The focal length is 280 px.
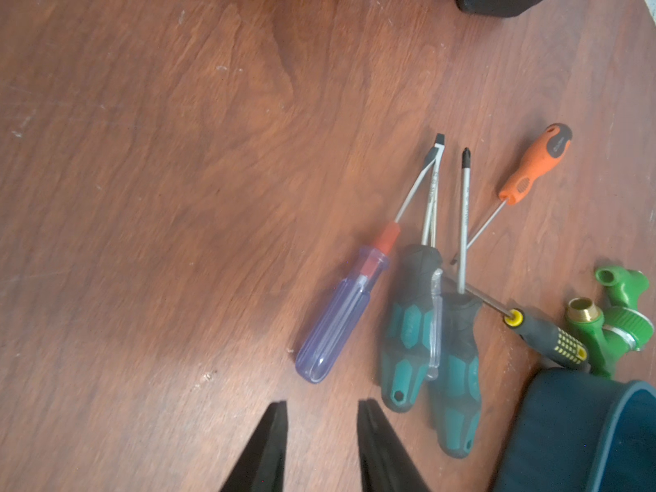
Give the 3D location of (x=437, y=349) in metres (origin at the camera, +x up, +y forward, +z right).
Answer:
(-0.070, 0.199, 0.079)

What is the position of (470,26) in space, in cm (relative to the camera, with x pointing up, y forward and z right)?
(16.6, 22.7, 11.6)

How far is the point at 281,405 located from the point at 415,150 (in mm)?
181

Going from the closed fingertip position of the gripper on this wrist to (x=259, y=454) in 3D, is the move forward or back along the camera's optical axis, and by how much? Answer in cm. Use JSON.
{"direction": "back", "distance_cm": 2.8}

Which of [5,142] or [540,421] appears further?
[540,421]

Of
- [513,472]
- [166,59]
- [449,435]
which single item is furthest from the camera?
[513,472]

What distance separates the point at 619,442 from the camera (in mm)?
309

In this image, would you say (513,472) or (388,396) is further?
(513,472)

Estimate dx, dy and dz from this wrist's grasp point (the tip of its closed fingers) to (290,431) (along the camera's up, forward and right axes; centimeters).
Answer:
(-5.5, 7.3, -2.2)

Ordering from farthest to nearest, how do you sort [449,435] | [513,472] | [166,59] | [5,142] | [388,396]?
[513,472] → [449,435] → [388,396] → [166,59] → [5,142]

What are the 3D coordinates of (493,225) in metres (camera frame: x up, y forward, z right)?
(0.016, 0.242, 0.144)

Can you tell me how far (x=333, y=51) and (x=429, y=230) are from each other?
0.131 m

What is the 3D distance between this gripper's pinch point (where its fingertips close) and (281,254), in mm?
88

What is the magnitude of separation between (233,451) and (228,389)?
0.034 m

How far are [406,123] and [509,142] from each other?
0.116 m

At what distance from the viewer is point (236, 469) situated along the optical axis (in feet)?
0.207

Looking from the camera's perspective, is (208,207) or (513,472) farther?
(513,472)

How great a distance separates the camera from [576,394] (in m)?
0.230

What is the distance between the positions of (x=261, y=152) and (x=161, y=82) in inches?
2.17

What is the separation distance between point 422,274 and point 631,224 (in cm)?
36.9

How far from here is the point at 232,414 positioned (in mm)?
153

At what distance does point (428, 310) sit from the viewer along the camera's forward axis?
0.178 metres

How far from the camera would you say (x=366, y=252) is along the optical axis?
0.175 metres

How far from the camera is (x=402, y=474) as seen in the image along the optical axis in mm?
60

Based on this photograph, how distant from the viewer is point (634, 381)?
0.218 meters

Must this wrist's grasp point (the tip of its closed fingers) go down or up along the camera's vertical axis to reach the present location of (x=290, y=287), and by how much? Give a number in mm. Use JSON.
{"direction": "up", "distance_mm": 28}

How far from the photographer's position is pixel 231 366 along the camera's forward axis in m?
0.152
